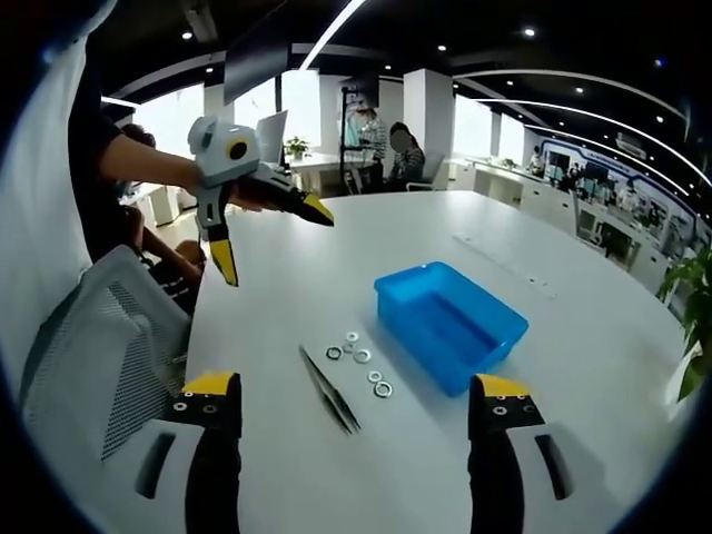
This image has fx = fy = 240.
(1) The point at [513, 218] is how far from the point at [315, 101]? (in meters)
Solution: 4.227 m
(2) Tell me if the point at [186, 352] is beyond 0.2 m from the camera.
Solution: yes
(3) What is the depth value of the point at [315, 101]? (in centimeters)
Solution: 345.9 cm
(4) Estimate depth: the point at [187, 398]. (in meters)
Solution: 0.069 m
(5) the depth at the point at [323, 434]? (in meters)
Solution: 0.171 m
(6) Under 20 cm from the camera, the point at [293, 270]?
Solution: no
